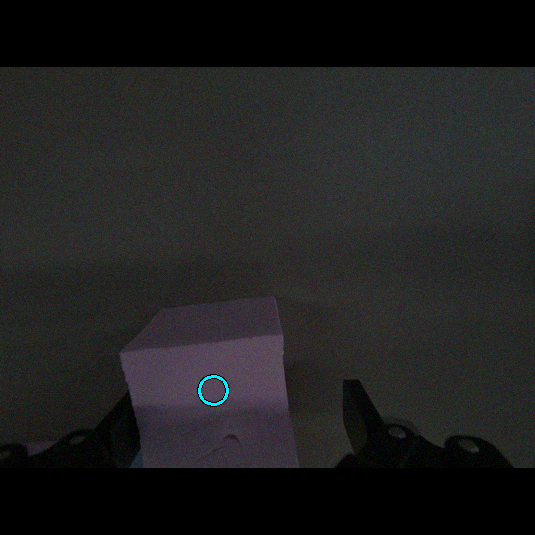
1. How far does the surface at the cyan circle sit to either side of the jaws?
0.4 inches to the left
